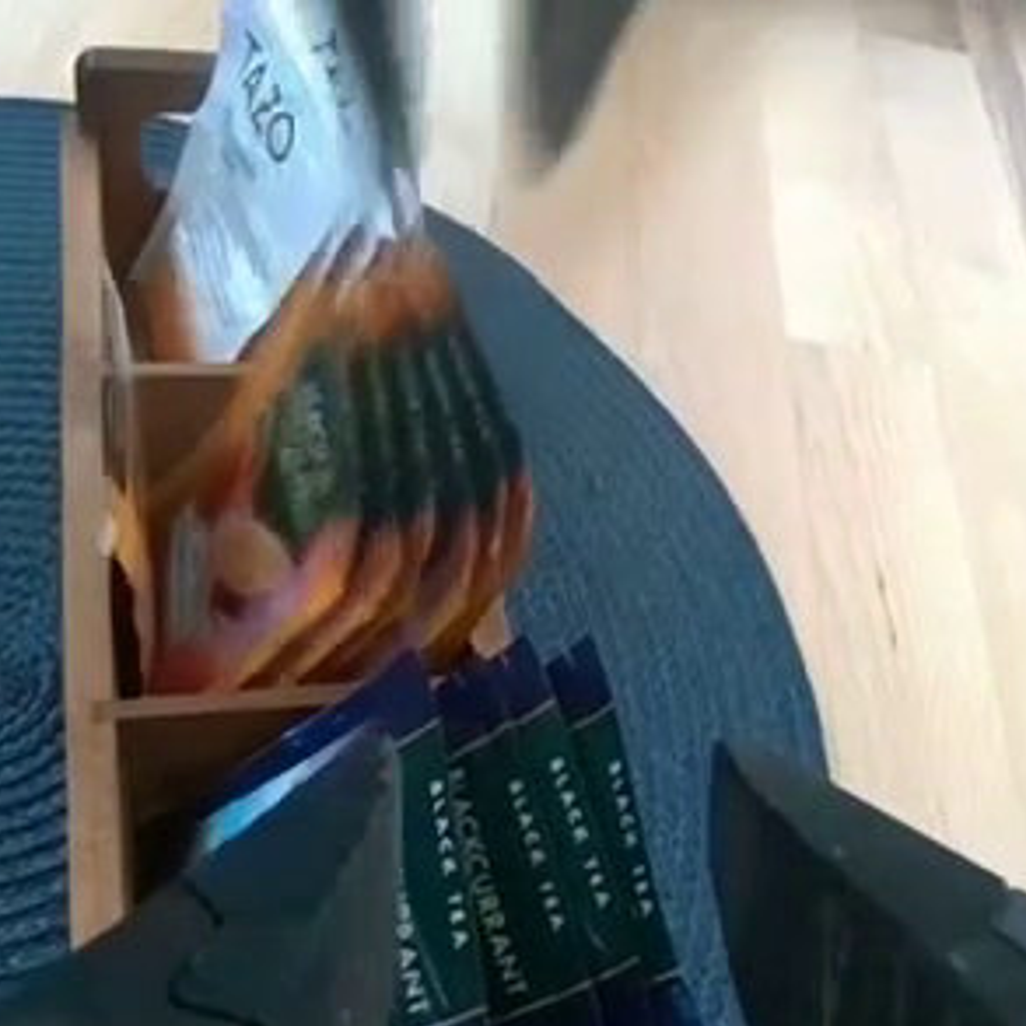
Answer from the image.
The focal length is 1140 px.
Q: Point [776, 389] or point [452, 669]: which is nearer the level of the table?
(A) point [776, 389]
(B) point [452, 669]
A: (A) point [776, 389]
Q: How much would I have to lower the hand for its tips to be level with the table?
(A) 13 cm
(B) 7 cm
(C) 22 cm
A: (A) 13 cm
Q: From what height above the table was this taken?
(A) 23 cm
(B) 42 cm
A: (A) 23 cm
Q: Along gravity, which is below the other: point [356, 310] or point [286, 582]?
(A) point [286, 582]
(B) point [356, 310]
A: (A) point [286, 582]
